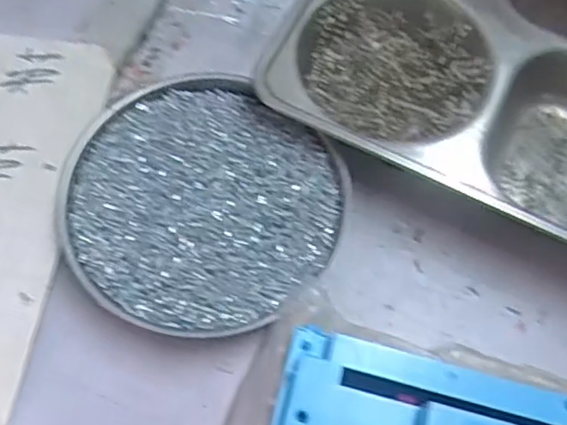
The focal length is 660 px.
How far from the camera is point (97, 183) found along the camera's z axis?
32.3cm

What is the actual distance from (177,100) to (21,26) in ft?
0.372

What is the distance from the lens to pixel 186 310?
30.4 cm

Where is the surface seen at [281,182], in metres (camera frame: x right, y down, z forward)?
(-0.001, -0.015, 0.327)

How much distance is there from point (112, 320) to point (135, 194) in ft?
0.207

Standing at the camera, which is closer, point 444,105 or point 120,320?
point 120,320

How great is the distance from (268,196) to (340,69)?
0.082 metres

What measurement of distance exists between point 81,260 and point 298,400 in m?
0.124

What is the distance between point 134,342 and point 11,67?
17.4cm

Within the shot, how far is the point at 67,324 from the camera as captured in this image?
306mm

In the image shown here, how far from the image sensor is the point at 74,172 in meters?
0.324

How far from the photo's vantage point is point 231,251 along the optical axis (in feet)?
1.038

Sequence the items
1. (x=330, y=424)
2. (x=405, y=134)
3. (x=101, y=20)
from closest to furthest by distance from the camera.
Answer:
(x=330, y=424)
(x=405, y=134)
(x=101, y=20)

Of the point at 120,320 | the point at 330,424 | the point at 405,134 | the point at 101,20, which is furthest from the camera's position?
the point at 101,20

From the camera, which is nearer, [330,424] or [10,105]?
[330,424]

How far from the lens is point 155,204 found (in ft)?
1.058

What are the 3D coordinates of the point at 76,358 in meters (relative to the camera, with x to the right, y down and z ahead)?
(-0.095, 0.068, 0.301)

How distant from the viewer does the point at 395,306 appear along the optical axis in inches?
12.76

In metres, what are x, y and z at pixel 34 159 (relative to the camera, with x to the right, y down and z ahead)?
(-0.130, -0.028, 0.340)

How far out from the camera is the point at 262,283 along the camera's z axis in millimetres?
310

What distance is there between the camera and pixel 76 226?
1.020ft

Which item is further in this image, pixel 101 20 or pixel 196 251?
pixel 101 20

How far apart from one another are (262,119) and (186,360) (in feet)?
0.417
